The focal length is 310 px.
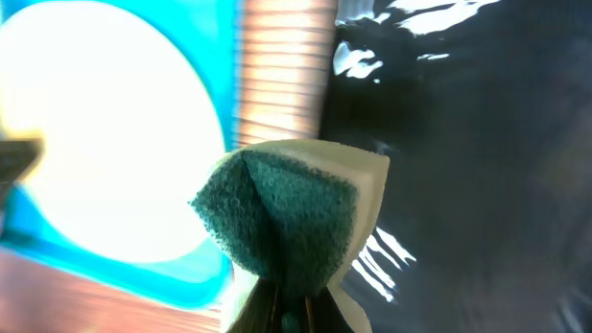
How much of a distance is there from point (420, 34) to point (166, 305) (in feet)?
0.987

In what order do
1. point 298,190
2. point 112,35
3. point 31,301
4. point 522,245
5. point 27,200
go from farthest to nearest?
point 31,301 > point 27,200 > point 112,35 > point 522,245 > point 298,190

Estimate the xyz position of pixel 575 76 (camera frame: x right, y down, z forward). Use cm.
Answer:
(13.2, -4.3, 14.9)

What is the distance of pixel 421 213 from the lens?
0.192m

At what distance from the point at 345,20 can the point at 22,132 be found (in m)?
0.277

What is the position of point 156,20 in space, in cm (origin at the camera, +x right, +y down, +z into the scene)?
(-8.8, -9.2, 19.4)

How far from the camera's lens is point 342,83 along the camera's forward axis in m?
0.177

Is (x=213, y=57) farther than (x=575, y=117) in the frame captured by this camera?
Yes

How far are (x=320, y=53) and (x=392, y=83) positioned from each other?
0.044m

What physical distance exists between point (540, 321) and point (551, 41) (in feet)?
0.545

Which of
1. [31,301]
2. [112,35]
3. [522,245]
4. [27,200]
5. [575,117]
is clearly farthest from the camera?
[31,301]

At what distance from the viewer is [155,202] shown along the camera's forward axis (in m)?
0.246

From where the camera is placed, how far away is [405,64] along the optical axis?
166 millimetres

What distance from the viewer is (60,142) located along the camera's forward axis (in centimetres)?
24.8

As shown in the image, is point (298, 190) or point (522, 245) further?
point (522, 245)

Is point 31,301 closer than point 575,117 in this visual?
No

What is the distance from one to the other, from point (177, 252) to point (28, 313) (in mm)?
262

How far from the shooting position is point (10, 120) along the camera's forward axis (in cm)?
25.5

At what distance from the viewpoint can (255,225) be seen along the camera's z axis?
80mm

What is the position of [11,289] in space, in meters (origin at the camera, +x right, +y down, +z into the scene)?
(-0.330, 0.143, 0.353)

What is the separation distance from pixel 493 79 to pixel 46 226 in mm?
382

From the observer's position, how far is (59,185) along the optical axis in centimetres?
26.7

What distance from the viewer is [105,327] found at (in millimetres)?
329
